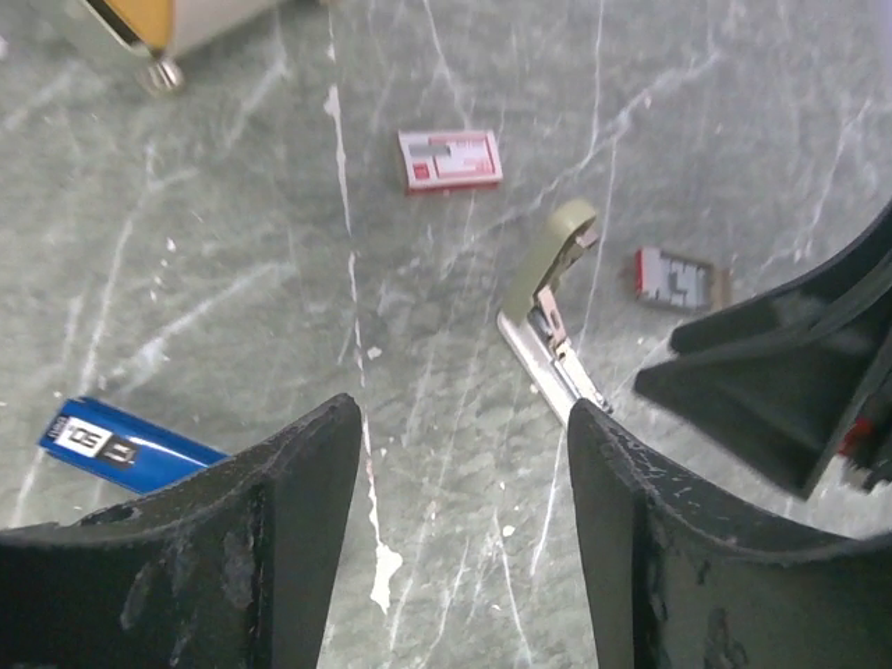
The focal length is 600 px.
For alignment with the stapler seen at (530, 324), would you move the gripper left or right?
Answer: Right.
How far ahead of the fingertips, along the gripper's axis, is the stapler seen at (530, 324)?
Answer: 17.1 centimeters.
